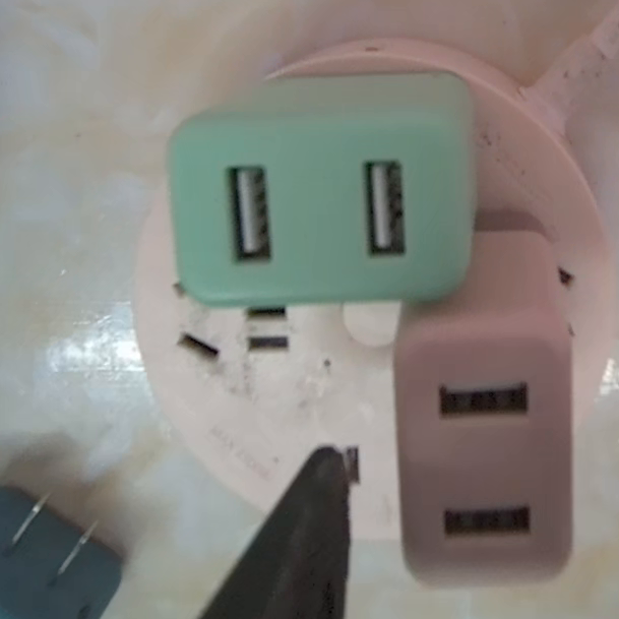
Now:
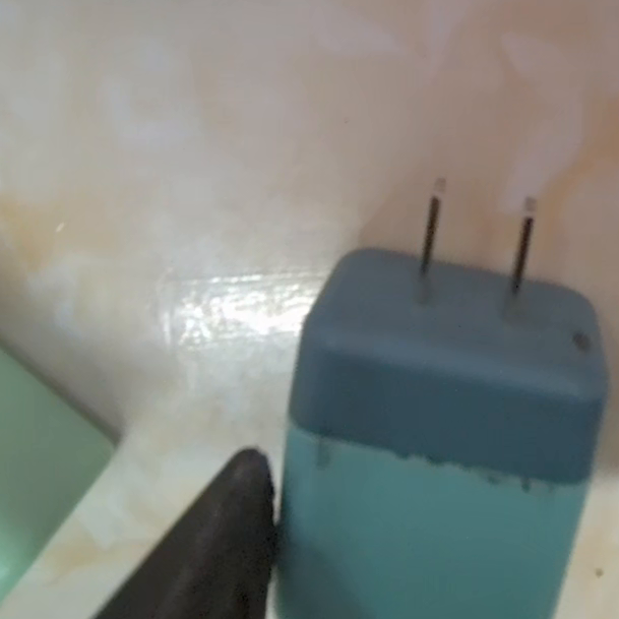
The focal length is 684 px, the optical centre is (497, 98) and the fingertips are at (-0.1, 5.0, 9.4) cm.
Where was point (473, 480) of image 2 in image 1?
out of view
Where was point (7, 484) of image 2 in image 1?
out of view
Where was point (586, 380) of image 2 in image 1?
out of view
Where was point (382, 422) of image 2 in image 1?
out of view
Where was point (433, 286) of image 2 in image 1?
[19, 542]
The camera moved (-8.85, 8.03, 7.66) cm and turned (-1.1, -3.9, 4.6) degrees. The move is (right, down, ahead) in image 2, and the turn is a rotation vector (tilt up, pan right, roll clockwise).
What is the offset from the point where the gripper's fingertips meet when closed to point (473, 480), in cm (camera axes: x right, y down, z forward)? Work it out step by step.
Same point in image 1: out of view, so can't triangulate
Depth by eye ≈ 8.7 cm
Right of the camera ≈ -0.3 cm
Down from the camera ≈ 4.5 cm
Offset = (right, down, depth) - fingertips = (-0.3, 4.5, 8.7) - (-0.1, 5.0, 9.4) = (-0.2, -0.5, -0.7) cm
Would the fingertips close on that exact spot? yes
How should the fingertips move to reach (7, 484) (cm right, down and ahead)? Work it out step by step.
Same point in image 1: out of view, so can't triangulate
Depth by eye ≈ 9.8 cm
Right of the camera ≈ -7.1 cm
Down from the camera ≈ 5.2 cm
Offset = (right, down, depth) - fingertips = (-7.1, 5.2, 9.8) - (-0.1, 5.0, 9.4) = (-7.0, 0.2, 0.4) cm
Would the fingertips close on that exact spot? no
